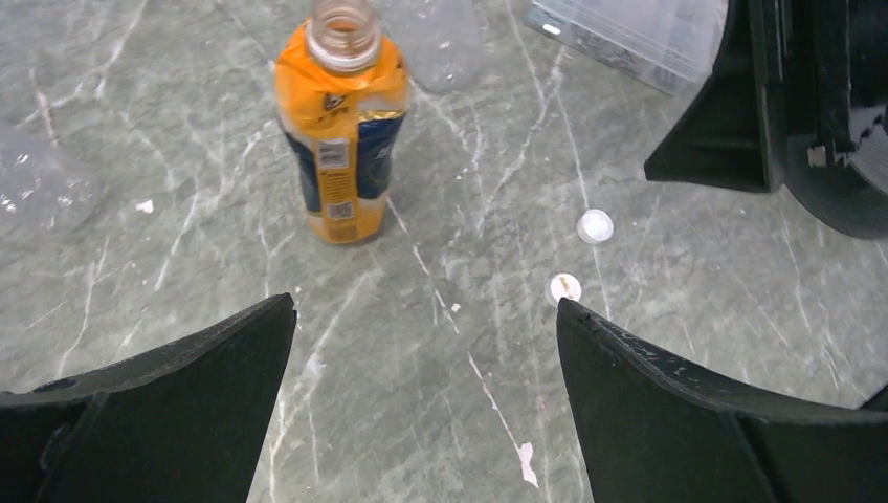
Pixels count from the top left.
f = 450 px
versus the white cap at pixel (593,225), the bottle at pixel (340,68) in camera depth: closer
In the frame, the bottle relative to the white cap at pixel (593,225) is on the left.
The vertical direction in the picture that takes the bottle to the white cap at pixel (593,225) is down.
